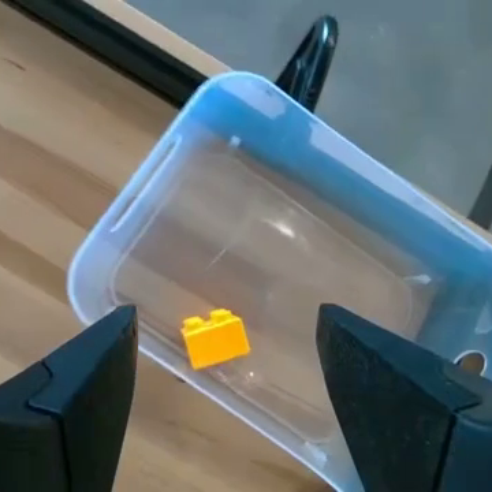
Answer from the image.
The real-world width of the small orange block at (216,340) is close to 32 mm.
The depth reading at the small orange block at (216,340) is 237 mm.
